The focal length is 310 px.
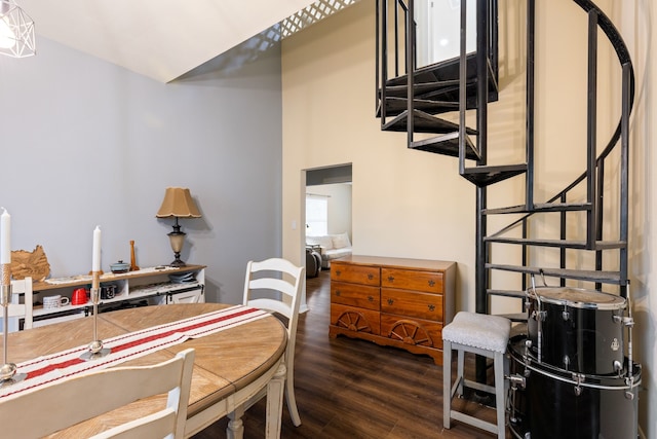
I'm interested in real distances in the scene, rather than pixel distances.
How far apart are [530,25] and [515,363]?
180cm

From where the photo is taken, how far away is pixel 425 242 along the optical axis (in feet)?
10.3

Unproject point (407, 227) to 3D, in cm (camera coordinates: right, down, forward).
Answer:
(83, 9, 326)

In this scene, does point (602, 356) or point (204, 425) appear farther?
point (602, 356)

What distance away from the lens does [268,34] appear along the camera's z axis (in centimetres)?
402

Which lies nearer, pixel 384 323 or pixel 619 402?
pixel 619 402

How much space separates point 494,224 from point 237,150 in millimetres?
2874

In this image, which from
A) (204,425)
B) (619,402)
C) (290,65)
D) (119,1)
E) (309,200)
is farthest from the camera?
(309,200)

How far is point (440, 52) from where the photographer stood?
243 cm

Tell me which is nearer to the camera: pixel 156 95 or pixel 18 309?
pixel 18 309

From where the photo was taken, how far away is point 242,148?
3775 millimetres

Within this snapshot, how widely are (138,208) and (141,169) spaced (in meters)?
0.37

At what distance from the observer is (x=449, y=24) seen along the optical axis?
7.82 ft

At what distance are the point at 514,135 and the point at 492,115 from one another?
27cm

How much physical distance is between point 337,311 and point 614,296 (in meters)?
2.16

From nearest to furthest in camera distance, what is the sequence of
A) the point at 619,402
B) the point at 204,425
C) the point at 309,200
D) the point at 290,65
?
the point at 204,425 < the point at 619,402 < the point at 290,65 < the point at 309,200

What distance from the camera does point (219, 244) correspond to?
11.6ft

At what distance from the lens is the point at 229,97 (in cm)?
362

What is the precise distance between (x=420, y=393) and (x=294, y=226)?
2.57 m

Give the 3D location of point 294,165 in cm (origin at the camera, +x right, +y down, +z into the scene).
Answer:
(-47, -74, 419)

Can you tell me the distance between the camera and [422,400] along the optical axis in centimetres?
207

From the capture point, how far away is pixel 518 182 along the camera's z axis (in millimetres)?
2621

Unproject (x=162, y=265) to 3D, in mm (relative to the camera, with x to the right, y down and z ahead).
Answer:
(-1613, 449, 3014)
